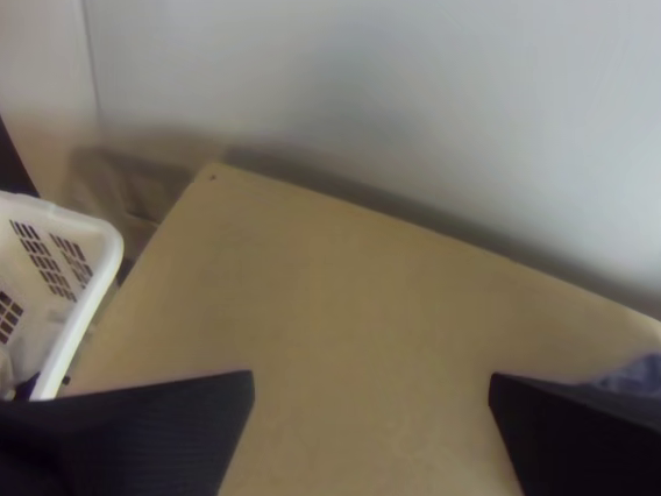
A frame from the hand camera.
depth at the white basket seen at (89, 233): 16.5 inches
depth at point (48, 121): 31.4 inches
depth at point (113, 208): 38.4 inches
